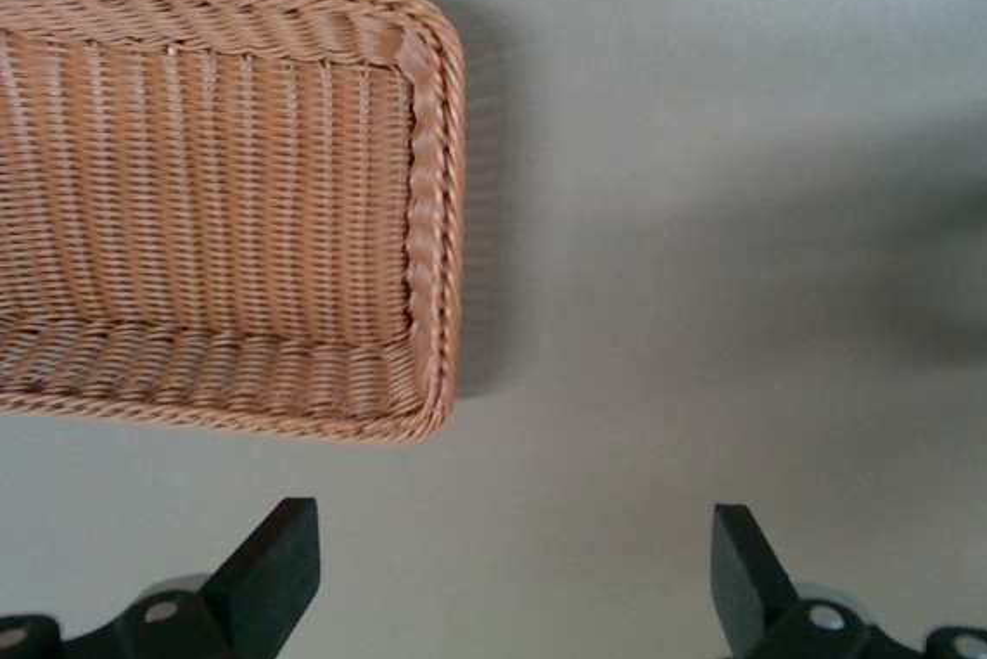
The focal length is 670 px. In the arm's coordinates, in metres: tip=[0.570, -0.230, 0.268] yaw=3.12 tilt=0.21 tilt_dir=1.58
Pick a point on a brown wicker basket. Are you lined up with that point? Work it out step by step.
Brown wicker basket: pixel (232, 147)
Going straight down, the gripper lands at: (538, 259)
Gap right in the image ≈ -0.177 m
Gap up in the image ≈ 0.073 m
Image right, in the arm's axes = (cos(yaw), sin(yaw)) = (cos(3.12), sin(3.12)) = (-1.000, 0.022)
Image up, in the arm's axes = (-sin(yaw), cos(yaw)) = (-0.022, -1.000)
Move = gap right × image right + gap up × image up = -0.177 × (-1.000, 0.022) + 0.073 × (-0.022, -1.000) = (0.175, -0.077) m
Goal = tip + move = (0.570, -0.230) + (0.175, -0.077) = (0.745, -0.307) m
Length of the move = √(0.175² + (-0.077)²) = 0.191 m
Lined up (within 0.02 m)? 0.191 ≥ 0.02, so no
